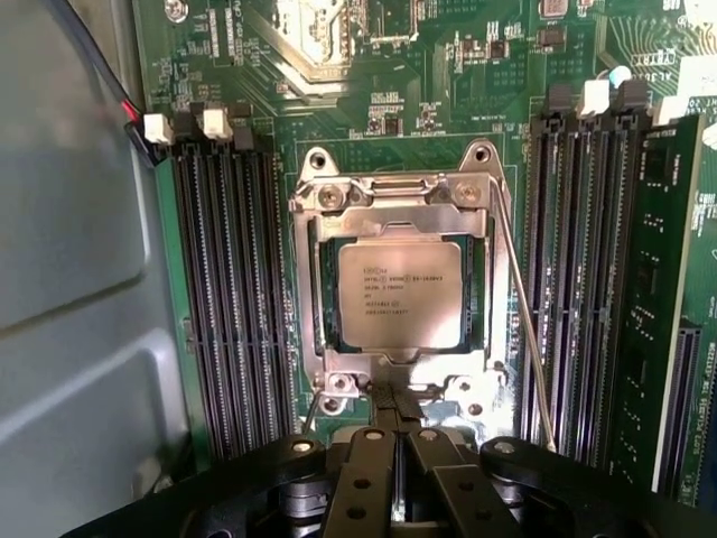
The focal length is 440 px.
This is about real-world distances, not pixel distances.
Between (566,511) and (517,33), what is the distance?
135 millimetres

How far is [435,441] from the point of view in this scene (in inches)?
4.29

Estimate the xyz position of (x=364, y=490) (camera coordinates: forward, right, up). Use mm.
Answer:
(83, 1, -41)

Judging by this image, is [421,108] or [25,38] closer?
[25,38]

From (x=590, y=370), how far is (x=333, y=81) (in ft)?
0.449

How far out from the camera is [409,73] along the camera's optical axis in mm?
146

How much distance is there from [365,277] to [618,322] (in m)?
0.089

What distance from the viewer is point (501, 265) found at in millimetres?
155

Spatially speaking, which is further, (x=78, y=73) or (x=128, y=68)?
(x=128, y=68)

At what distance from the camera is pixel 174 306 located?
0.176 metres

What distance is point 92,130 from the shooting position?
0.448ft

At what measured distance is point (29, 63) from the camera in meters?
0.114

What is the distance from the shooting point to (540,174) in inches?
5.77

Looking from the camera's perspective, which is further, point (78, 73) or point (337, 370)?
point (337, 370)

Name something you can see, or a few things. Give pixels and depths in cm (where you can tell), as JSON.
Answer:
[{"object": "thin wire lever", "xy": [528, 325]}, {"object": "seated cpu", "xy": [400, 293], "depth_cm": 15.5}, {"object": "green motherboard", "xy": [449, 91], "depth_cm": 14.6}]

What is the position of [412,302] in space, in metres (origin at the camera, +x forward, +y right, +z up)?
(0.155, 0.019, -0.010)

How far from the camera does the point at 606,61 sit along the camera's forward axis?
138 millimetres

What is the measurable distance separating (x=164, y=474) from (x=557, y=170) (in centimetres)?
18.8
